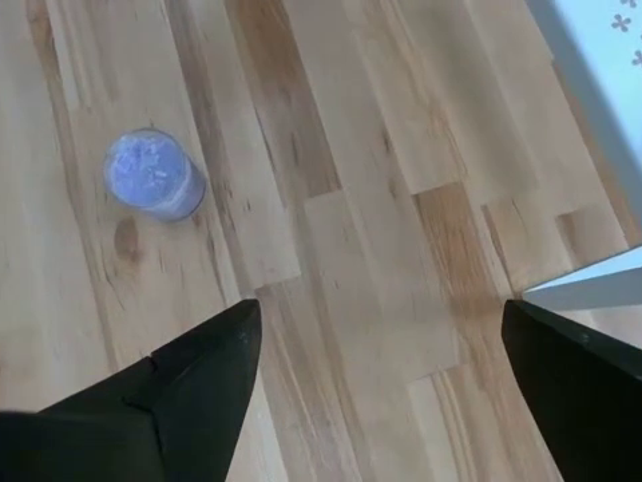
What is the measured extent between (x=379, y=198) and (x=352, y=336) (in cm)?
9.7

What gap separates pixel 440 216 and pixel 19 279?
0.293 metres

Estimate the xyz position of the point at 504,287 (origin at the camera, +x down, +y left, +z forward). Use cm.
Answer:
(3.1, -12.5, 28.5)

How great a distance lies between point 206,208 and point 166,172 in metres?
0.041

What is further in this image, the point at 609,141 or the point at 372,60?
the point at 372,60

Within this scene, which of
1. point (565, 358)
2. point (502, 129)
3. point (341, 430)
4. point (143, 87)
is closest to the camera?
point (565, 358)

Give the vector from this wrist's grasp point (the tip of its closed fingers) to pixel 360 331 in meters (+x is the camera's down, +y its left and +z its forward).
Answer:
(0.041, -0.009, 0.178)

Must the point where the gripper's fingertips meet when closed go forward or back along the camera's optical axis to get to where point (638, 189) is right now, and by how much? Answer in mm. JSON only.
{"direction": "forward", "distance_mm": 36}

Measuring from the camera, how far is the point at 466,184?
301 mm

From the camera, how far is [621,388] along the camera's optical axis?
2.53 inches

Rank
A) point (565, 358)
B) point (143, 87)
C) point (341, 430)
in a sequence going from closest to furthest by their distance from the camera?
point (565, 358), point (341, 430), point (143, 87)

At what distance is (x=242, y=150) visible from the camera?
316 mm

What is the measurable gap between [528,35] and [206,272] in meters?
0.298

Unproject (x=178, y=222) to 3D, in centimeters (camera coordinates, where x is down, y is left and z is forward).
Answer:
(-1.3, 9.8, 30.8)

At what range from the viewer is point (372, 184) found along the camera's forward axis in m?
0.305

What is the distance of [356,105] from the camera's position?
318 millimetres

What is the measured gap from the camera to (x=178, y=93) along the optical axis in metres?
0.328

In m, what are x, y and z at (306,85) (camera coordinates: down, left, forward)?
(-0.116, 0.010, 0.323)

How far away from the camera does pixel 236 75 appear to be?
1.076 ft

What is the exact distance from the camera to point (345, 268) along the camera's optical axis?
0.295 metres

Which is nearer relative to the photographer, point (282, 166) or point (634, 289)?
point (634, 289)

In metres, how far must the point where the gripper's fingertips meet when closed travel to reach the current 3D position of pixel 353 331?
0.183

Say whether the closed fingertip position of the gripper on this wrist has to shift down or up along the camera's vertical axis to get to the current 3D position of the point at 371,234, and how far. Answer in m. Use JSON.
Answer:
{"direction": "up", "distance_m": 0.023}

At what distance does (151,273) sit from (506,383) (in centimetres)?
24.8

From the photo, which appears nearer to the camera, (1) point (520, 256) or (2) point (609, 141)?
(2) point (609, 141)

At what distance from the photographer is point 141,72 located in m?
0.333

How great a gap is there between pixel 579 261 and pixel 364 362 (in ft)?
0.535
